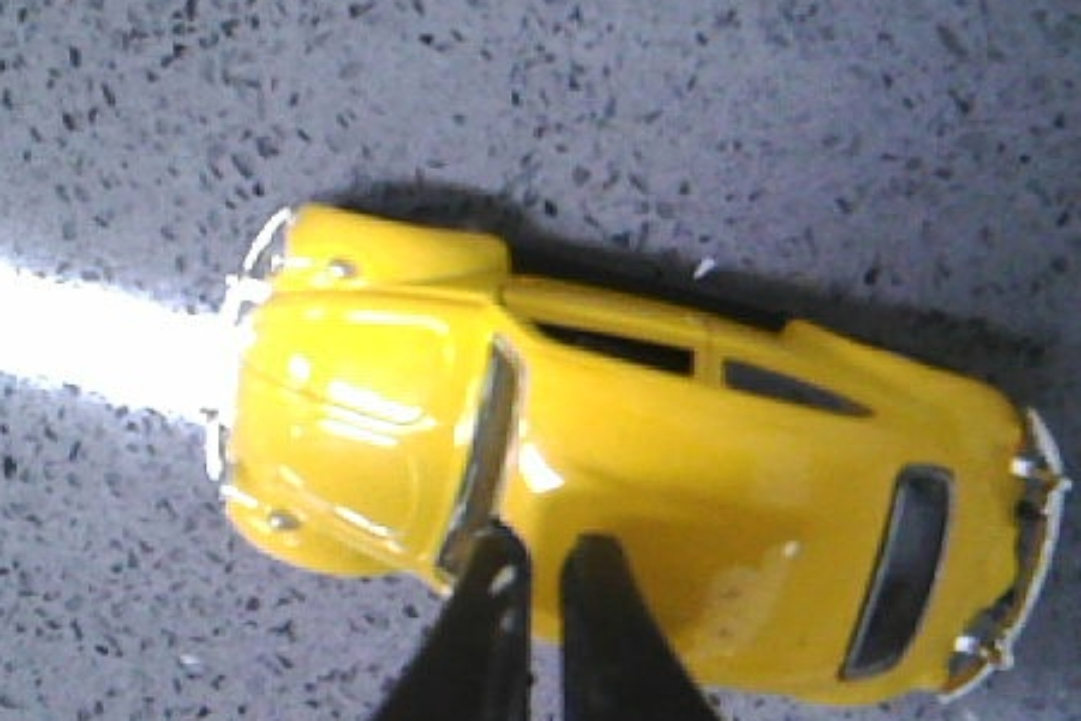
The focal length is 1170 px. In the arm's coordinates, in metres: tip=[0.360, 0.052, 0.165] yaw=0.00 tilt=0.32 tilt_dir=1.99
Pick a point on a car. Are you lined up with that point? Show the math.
Car: pixel (832, 508)
Going straight down, the gripper lands at: (589, 488)
Error right in the picture ~ 0.031 m
Error up in the picture ~ 0.006 m
Picture right, in the arm's axes = (cos(yaw), sin(yaw)) = (cos(0.00), sin(0.00)) = (1.000, 0.000)
Picture up, in the arm's axes = (-sin(yaw), cos(yaw)) = (0.000, 1.000)
Move = error right * picture right + error up * picture up = 0.031 * (1.000, 0.000) + 0.006 * (0.000, 1.000) = (0.031, 0.006) m
Target = tip + move = (0.360, 0.052) + (0.031, 0.006) = (0.391, 0.058) m
Distance to move = sqrt(0.031**2 + 0.006**2) = 0.032 m
Lined up (within 0.02 m)? 0.032 >= 0.02, so no
